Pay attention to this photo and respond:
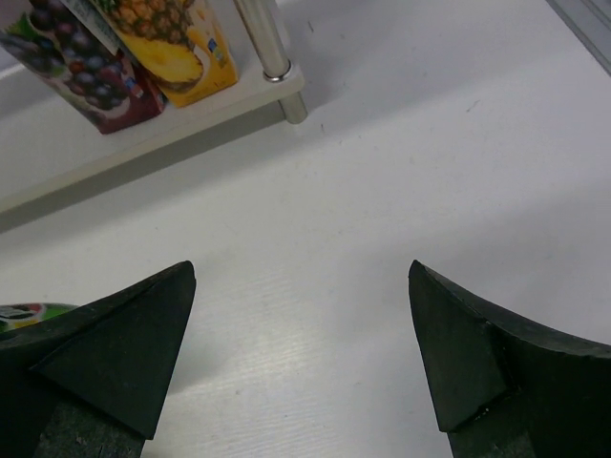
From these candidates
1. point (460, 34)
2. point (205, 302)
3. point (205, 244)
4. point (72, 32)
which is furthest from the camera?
point (460, 34)

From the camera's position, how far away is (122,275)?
0.382 m

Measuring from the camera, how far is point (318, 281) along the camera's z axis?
1.083 ft

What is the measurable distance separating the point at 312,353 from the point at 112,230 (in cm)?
26.2

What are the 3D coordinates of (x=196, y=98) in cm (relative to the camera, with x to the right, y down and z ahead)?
(-11.2, -12.3, 35.7)

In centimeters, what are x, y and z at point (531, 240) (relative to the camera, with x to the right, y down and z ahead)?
(17.6, 1.1, 30.2)

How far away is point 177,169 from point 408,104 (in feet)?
0.854

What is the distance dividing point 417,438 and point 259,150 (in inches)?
11.91

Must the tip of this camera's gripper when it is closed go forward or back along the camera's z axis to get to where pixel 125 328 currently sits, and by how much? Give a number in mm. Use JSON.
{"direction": "back", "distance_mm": 53}

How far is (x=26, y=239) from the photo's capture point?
433mm

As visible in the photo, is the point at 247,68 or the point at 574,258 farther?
the point at 247,68

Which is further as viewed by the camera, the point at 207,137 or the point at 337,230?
the point at 207,137

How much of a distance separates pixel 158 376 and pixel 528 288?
27.6 centimetres

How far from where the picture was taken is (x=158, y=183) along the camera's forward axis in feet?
1.376

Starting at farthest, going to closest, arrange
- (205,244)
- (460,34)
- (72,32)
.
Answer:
(460,34) → (205,244) → (72,32)

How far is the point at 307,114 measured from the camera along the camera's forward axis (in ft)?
1.339

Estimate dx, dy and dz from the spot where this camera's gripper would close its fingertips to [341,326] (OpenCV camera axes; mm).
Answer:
(28, 64, 161)

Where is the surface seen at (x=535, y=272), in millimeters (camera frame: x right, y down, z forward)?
(174, 36, 292)

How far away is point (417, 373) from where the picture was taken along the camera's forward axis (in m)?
0.283

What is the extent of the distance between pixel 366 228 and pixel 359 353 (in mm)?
108

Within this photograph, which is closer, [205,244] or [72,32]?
[72,32]

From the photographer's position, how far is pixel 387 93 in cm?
39.6

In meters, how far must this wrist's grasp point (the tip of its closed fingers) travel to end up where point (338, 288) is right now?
0.180

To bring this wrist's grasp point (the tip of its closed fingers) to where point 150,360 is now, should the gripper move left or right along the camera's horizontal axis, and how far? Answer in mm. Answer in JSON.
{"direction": "left", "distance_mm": 43}

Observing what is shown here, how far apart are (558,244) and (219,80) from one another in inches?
12.79

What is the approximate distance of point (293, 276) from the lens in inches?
13.29

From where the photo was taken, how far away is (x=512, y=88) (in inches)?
14.29
